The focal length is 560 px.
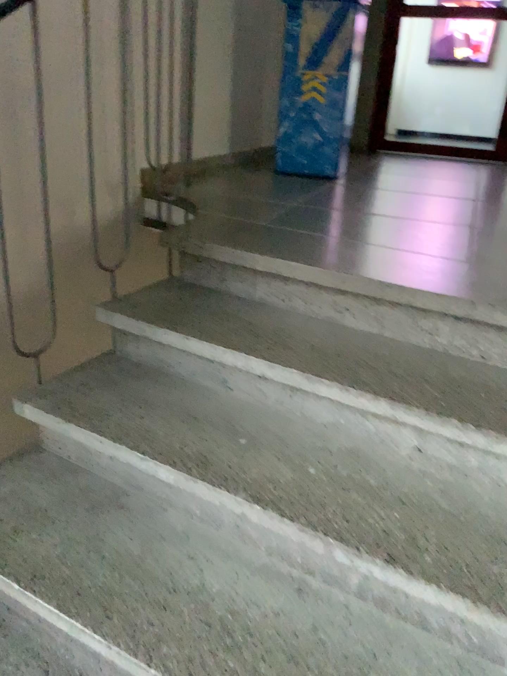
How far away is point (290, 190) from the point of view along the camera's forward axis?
270cm

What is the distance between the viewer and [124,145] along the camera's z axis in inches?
94.6

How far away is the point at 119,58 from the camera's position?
2.25 meters

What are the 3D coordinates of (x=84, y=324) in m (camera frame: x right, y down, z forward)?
(-0.70, -0.02, 2.35)

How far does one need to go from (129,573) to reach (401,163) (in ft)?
12.2

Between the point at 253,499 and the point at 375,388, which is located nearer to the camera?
the point at 253,499

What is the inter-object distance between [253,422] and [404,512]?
0.43 m

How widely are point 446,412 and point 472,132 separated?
13.3 ft

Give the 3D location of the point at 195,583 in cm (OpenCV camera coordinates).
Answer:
(-12, 52, 117)

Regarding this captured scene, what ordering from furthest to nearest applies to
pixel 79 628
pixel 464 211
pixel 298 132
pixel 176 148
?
1. pixel 298 132
2. pixel 176 148
3. pixel 464 211
4. pixel 79 628

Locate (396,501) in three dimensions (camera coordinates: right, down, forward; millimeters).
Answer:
(303, 361, 1190)

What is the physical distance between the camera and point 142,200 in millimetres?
2561

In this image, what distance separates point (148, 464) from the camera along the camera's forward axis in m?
1.29

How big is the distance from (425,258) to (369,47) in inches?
139

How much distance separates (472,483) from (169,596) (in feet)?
2.28

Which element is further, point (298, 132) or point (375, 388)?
point (298, 132)

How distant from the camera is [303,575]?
1.19 m

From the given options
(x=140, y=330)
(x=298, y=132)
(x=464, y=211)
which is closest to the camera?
(x=140, y=330)

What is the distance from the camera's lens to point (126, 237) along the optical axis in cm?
257

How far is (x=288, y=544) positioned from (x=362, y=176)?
2.66 meters

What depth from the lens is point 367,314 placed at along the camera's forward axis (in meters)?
1.60

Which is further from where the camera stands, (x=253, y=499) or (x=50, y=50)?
(x=50, y=50)

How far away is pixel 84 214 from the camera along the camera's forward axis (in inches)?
87.9
